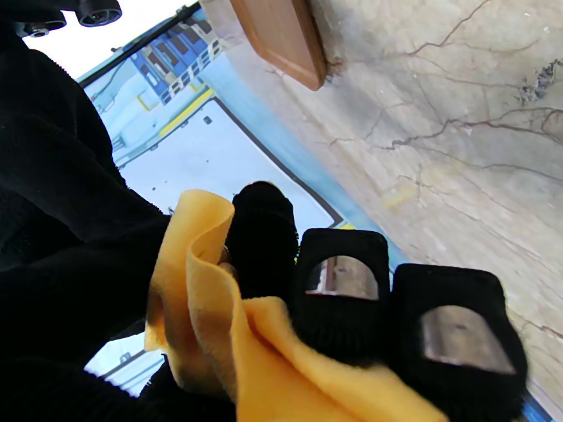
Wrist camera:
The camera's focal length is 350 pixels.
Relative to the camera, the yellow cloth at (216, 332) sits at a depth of 7 centimetres.
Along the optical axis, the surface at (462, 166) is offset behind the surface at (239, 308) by 18 centimetres.
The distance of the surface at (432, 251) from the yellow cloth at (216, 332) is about 37 centimetres.
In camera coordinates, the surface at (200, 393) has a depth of 8 centimetres.
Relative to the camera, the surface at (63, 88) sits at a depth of 15 centimetres.
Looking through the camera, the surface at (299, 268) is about 8 centimetres away.
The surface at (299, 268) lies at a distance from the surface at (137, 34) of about 113 centimetres.
